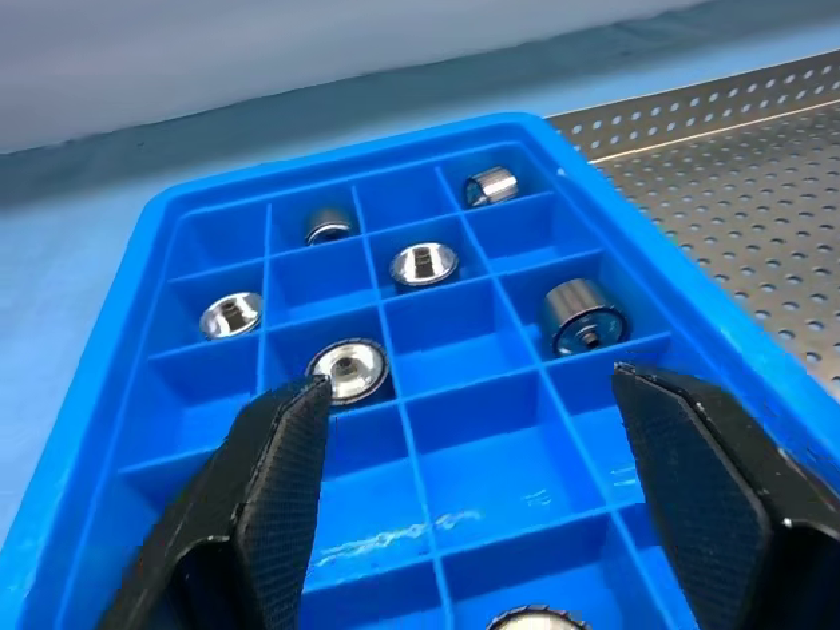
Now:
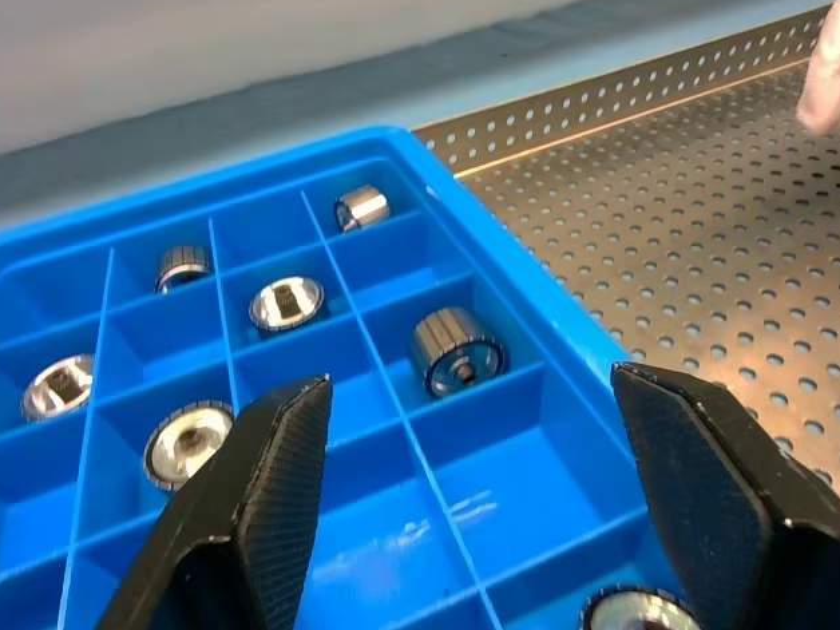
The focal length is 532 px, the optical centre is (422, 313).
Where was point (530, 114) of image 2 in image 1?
[655, 111]
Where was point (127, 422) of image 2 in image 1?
[288, 348]
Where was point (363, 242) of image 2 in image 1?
[496, 216]
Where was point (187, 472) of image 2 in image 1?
[344, 393]
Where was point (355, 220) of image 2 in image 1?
[485, 196]
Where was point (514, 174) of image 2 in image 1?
[633, 168]
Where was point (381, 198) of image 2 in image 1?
[512, 179]
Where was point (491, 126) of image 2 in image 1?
[616, 120]
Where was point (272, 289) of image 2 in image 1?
[412, 250]
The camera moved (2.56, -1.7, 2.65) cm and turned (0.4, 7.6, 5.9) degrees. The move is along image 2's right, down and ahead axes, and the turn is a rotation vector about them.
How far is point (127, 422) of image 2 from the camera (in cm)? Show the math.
Match in image 1: (288, 348)
Lens distortion: small
With the camera's turn undone = (288, 348) rotated by (-0.4, -7.6, -5.9) degrees = (215, 371)
Disparity in x = 215 - 127 = 88 px
Pixels from centre = 215 - 422 = -207 px
Depth = (focal length × move right - pixels from centre × move ahead) / disparity = (532 × 2.56 - (-207) × 2.65) / 88 = (1361.92 - (-548.55)) / 88 = 1910.47 / 88 = 21.7 cm
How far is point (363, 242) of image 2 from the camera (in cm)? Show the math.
Match in image 1: (496, 216)
Lens distortion: small
With the camera's turn undone = (496, 216) rotated by (-0.4, -7.6, -5.9) degrees = (415, 217)
Disparity in x = 415 - 363 = 52 px
Pixels from centre = 415 - 422 = -7 px
Depth = (focal length × move right - pixels from centre × move ahead) / disparity = (532 × 2.56 - (-7) × 2.65) / 52 = (1361.92 - (-18.55)) / 52 = 1380.47 / 52 = 26.5 cm
